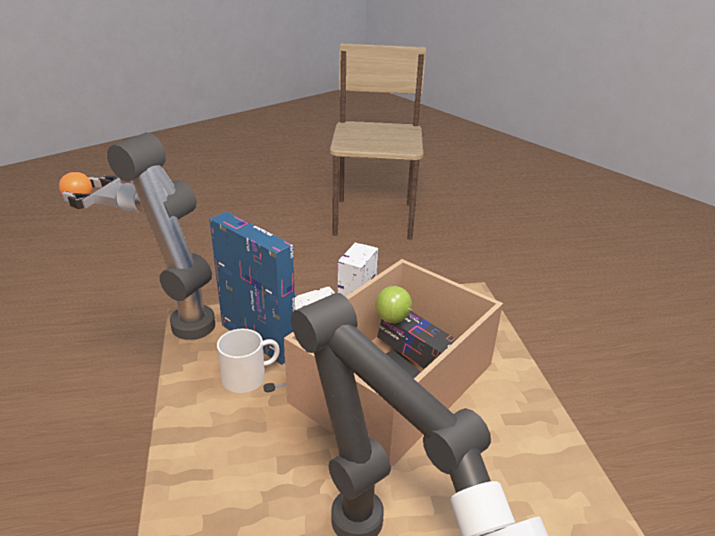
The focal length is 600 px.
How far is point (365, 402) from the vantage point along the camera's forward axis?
1.058m

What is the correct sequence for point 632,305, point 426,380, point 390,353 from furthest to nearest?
point 632,305 > point 390,353 > point 426,380

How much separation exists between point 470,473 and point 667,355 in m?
1.867

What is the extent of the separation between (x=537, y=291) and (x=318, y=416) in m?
1.770

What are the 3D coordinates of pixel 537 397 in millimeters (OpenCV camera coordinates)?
(378, 273, 1267)

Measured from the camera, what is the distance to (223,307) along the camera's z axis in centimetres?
139.8

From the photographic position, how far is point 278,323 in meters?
1.270

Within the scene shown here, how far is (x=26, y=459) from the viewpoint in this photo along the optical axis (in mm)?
1861

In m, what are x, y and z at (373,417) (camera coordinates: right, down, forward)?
(0.028, 0.263, 1.063)

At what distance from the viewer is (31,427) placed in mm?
1969

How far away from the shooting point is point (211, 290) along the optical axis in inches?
103.96

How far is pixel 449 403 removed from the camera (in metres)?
1.224

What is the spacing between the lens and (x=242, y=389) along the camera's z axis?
1251 millimetres

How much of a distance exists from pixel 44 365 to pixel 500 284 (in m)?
1.896

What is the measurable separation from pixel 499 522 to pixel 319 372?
313 millimetres

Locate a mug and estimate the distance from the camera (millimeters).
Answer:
(245, 367), 1222 millimeters

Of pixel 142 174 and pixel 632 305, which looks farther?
pixel 632 305

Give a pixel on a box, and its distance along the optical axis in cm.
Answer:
(254, 280), 126.3 cm
